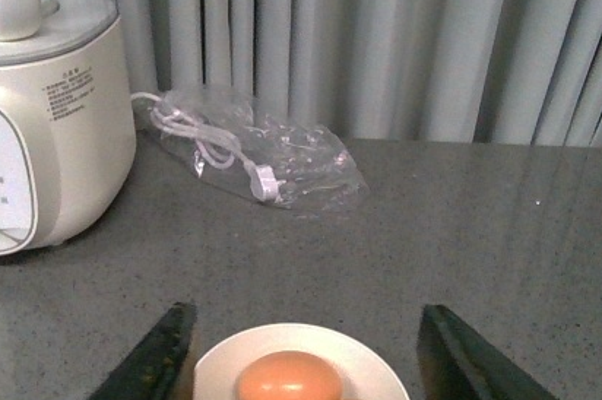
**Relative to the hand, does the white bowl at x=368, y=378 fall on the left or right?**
Right.

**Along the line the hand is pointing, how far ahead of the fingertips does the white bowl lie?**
Roughly 14.9cm.

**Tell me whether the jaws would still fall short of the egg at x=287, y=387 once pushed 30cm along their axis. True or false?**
False.

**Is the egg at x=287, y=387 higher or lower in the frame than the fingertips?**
Lower.

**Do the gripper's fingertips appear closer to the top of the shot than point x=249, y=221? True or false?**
False.

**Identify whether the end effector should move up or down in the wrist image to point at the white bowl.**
Down.

